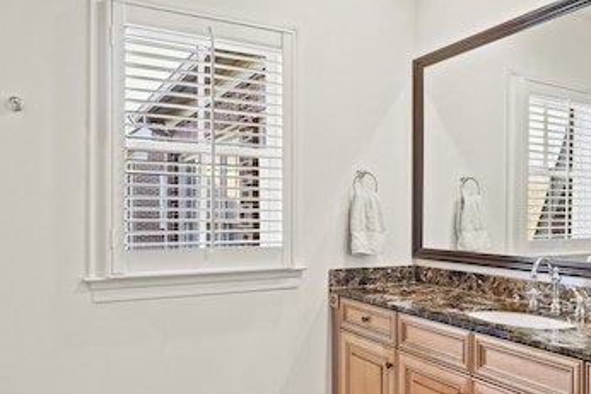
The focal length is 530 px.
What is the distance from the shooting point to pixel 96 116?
89.1 inches

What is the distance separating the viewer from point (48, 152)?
218 cm

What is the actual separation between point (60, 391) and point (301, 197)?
139 cm

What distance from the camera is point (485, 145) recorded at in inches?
104

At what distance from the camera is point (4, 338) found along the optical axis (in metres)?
2.08

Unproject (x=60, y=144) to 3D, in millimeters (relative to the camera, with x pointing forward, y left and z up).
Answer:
(2206, 962, 214)

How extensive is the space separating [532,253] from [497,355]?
2.40 feet

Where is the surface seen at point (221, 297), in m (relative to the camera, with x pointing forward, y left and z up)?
(2.50, 0.35, -0.48)

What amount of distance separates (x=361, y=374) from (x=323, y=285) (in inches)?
19.2

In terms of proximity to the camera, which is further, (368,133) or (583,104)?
(368,133)

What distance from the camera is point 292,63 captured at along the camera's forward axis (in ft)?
8.85

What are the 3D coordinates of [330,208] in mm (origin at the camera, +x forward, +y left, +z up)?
(2796, -183, -66)

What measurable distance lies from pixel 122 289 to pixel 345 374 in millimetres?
1185

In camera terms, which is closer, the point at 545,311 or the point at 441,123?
the point at 545,311

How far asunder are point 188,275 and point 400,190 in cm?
130

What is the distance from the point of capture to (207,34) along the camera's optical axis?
2498 millimetres

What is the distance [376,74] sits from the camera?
297 cm

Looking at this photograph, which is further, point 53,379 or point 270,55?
point 270,55

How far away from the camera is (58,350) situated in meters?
2.17

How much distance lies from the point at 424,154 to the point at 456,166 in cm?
24

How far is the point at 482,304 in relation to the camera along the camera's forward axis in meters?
2.36
